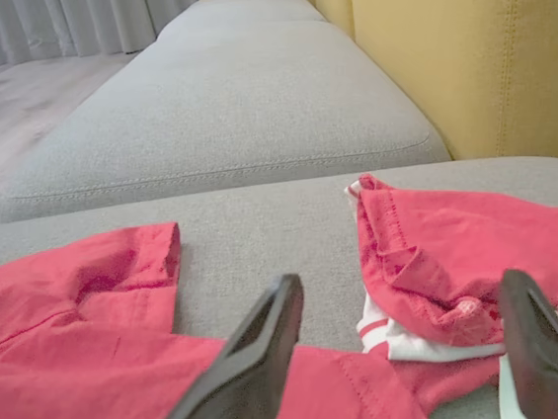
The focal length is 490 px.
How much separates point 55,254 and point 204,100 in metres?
0.451

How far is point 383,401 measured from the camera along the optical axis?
0.179 metres

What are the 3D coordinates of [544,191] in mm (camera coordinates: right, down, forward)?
(211, -17, 359)

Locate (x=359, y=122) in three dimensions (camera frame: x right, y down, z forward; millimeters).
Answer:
(103, -112, 625)

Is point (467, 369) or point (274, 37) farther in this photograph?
point (274, 37)

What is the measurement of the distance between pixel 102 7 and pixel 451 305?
3.690m

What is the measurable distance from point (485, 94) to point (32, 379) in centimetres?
51.6

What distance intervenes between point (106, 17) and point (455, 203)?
3.621 meters

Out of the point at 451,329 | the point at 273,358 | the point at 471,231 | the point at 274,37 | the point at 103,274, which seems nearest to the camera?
the point at 273,358

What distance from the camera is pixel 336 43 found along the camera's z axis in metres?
1.084

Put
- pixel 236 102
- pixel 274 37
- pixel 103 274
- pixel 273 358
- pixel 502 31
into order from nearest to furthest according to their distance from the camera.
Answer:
pixel 273 358, pixel 103 274, pixel 502 31, pixel 236 102, pixel 274 37

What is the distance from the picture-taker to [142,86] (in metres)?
0.856

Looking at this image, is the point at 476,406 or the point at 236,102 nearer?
the point at 476,406

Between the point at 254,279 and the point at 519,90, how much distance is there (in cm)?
39.7

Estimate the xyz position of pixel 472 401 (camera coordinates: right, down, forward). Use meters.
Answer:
(0.080, 0.081, 0.188)

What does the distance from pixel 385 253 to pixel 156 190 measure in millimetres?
399

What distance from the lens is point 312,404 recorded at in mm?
178

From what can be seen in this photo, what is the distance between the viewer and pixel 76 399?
0.611ft

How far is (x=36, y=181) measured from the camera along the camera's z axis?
61.6cm

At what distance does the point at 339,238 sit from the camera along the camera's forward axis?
31.7 cm

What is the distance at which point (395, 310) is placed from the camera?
0.666ft

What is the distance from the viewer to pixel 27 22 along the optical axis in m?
3.509

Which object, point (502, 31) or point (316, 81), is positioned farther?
point (316, 81)
